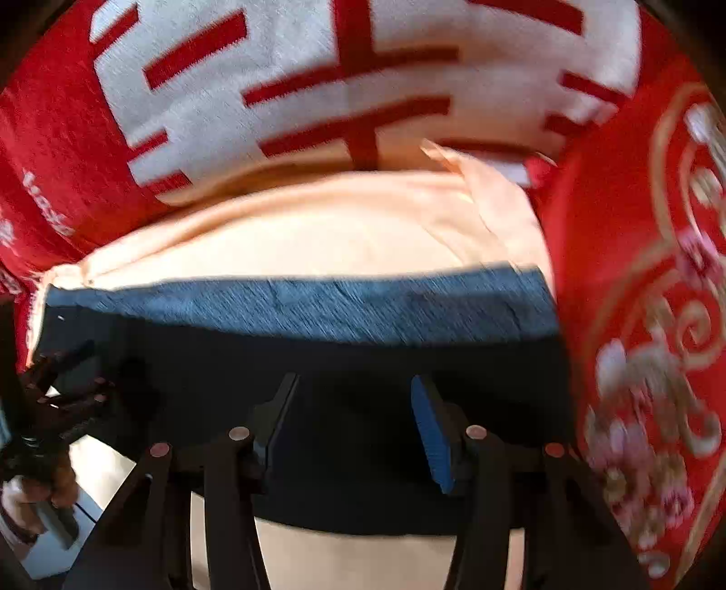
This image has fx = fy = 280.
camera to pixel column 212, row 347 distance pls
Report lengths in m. About 0.172 metres.
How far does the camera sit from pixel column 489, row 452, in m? Roughly 0.064 metres from the viewpoint.
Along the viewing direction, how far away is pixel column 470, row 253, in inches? 6.3 inches or so.
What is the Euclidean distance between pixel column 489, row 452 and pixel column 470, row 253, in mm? It comes to 124 millimetres.
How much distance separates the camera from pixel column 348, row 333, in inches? 6.0 inches.
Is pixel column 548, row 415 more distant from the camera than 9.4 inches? No.
